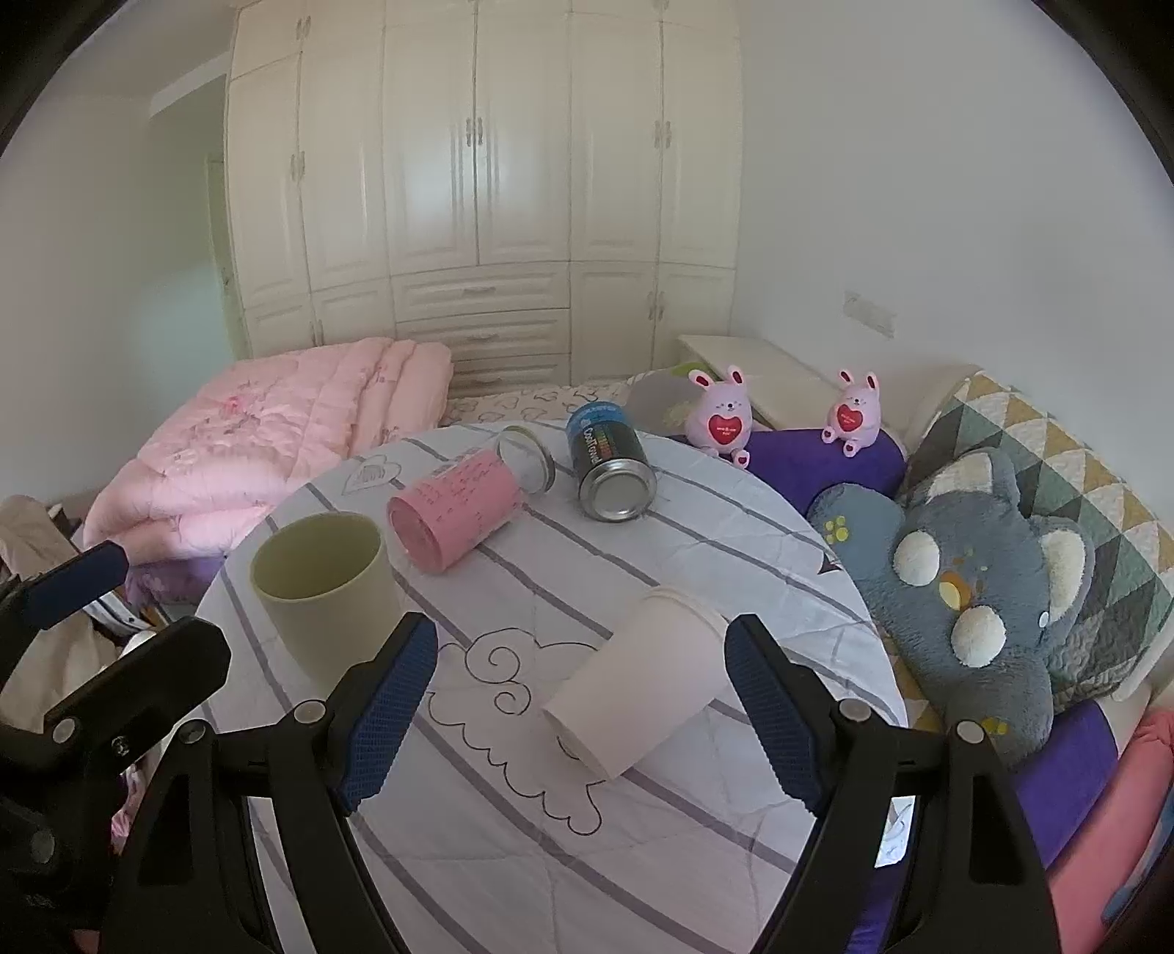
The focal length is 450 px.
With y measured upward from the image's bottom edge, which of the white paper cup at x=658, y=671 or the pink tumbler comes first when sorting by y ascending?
the white paper cup
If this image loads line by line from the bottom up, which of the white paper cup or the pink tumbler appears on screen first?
the white paper cup
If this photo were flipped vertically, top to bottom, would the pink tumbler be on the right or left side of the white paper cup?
left
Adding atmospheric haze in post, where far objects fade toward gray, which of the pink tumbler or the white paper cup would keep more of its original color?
the white paper cup
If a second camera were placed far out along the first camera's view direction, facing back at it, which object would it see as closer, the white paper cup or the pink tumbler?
the pink tumbler
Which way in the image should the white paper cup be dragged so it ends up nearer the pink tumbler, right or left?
left
